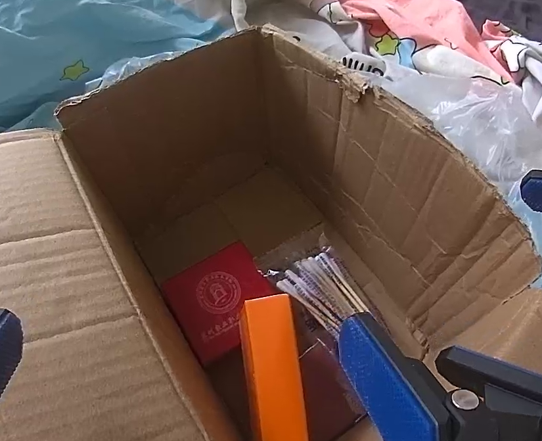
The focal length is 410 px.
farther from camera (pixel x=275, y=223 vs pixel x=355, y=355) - Pixel x=275, y=223
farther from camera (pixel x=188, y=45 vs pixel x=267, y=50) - Pixel x=188, y=45
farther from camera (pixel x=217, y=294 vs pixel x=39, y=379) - Pixel x=217, y=294
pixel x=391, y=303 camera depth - 318 millimeters
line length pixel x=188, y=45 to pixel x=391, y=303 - 363 millimeters
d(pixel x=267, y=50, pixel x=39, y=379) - 250 millimeters
